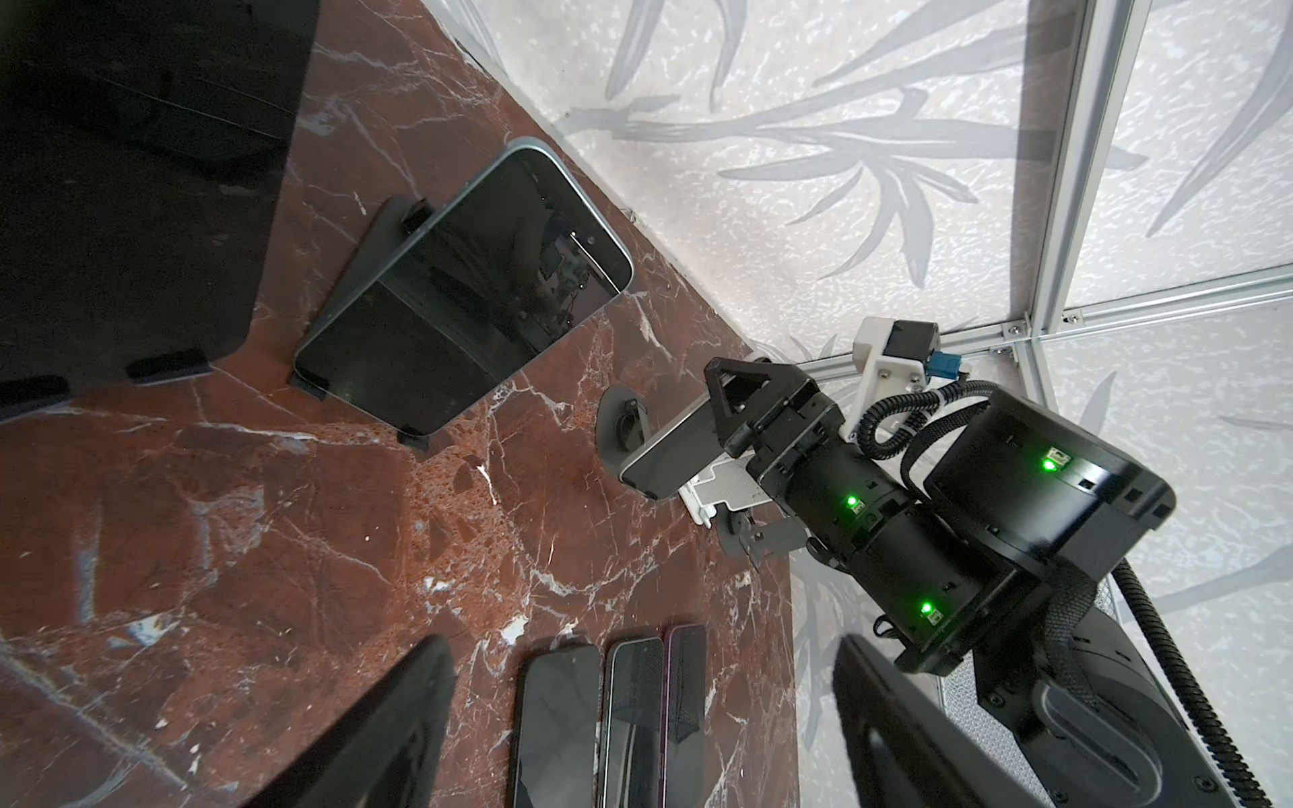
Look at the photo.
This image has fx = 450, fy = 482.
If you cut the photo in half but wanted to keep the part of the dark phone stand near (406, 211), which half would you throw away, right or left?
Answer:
Right
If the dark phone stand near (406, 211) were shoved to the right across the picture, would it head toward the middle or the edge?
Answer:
The middle
